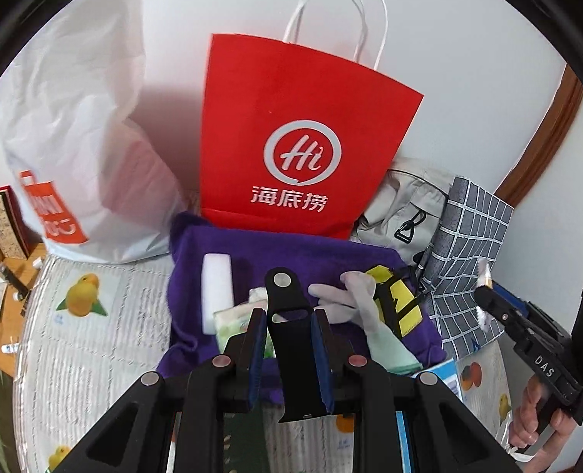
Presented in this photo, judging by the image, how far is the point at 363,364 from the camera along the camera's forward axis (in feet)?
0.226

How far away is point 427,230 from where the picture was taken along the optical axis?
1.153 feet

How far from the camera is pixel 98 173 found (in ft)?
0.468

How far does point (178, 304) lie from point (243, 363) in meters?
0.190

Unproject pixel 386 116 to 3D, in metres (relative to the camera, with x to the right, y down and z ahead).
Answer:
(0.103, -0.134, 0.221)

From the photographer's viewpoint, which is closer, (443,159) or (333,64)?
(333,64)

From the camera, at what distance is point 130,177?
0.621 ft

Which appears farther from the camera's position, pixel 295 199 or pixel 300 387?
pixel 295 199

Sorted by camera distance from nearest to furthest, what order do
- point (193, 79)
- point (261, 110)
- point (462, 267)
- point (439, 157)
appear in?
point (261, 110)
point (193, 79)
point (462, 267)
point (439, 157)

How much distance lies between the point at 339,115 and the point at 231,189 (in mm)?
153

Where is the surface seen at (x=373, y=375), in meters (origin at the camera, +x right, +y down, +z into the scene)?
(0.026, 0.043, 0.062)

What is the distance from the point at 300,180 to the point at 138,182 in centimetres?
18.4

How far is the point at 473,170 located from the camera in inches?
16.82

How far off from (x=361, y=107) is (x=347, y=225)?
0.179 meters

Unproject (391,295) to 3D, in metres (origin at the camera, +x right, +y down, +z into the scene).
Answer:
(0.144, 0.083, 0.312)

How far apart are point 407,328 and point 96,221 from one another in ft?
1.303

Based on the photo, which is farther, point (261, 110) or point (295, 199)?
point (295, 199)

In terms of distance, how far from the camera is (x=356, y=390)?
6.1 centimetres

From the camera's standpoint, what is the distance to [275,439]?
0.600 ft

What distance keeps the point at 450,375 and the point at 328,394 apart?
282 mm

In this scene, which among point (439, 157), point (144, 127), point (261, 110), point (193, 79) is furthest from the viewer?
point (439, 157)

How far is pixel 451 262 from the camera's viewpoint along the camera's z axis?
1.059 ft

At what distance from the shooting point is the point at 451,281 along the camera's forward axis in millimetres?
359
